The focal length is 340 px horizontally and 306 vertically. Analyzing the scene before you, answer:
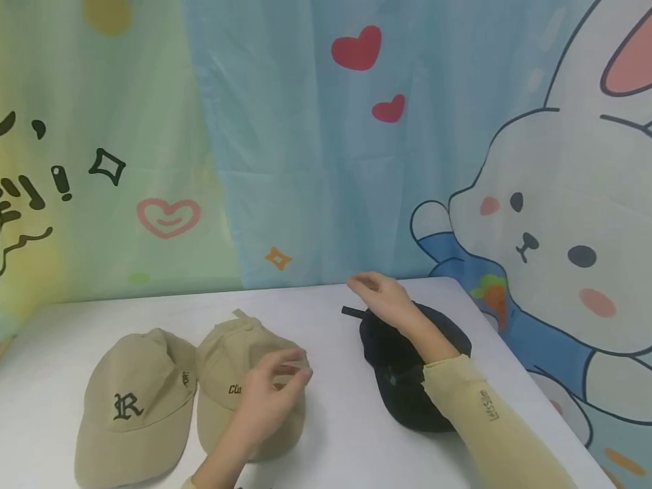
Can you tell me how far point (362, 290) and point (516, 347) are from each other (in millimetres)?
364

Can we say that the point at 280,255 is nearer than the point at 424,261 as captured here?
Yes

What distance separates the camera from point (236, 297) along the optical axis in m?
0.759

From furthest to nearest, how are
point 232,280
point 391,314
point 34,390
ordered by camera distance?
point 232,280
point 34,390
point 391,314

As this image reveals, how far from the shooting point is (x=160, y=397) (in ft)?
1.649

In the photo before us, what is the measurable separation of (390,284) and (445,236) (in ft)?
1.034

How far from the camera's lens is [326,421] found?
0.517m

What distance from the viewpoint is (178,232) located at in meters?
0.677

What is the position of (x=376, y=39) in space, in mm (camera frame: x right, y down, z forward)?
(75, -347, 522)

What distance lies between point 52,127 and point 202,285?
1.462 ft

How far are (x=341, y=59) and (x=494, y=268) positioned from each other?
0.547 metres

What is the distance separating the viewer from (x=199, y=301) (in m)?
0.752

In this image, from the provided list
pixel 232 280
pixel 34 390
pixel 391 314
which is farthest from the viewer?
pixel 232 280

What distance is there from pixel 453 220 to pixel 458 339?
261 millimetres

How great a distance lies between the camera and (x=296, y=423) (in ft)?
1.751

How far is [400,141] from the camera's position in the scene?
2.081 feet

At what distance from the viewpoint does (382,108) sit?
58.8 cm

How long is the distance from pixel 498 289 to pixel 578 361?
20.3 cm

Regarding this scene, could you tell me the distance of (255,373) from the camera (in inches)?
17.05

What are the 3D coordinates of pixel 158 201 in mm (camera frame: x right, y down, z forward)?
(-325, -92, 620)

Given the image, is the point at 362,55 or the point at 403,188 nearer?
the point at 362,55

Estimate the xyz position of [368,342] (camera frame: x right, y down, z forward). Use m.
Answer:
(0.080, 0.209, 0.653)

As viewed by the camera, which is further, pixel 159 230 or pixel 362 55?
pixel 159 230
